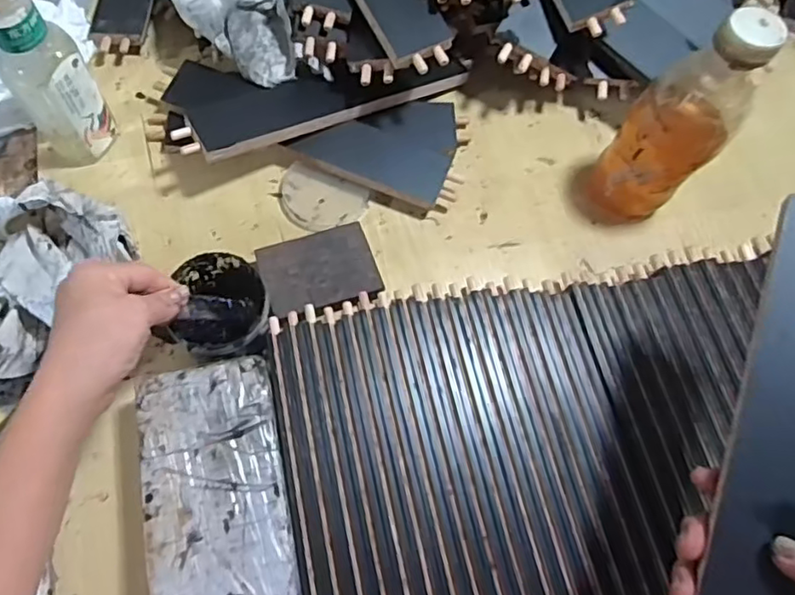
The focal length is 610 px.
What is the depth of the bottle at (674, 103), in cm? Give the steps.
Edges: (782, 18), (589, 212)
Actual span ≈ 22.3 cm
Apparent span = sqrt((782 - 589)^2 + (212 - 18)^2) = 274 px
Distance = focal length * actual span / apparent span = 610 * 22.3 / 274 = 49.6 cm
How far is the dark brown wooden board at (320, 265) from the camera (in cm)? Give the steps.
Edges: (265, 289), (374, 257)
Actual span ≈ 9.9 cm
Apparent span = sqrt((374 - 265)^2 + (289 - 257)^2) = 114 px
Distance = focal length * actual span / apparent span = 610 * 9.9 / 114 = 53.0 cm
